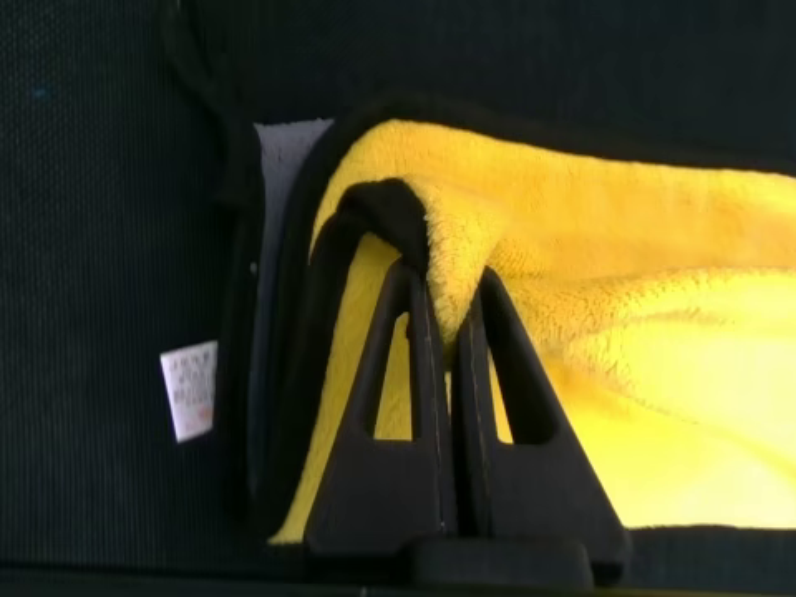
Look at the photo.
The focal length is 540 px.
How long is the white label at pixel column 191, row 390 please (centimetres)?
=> 2.5
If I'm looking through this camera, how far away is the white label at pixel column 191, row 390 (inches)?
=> 6.0
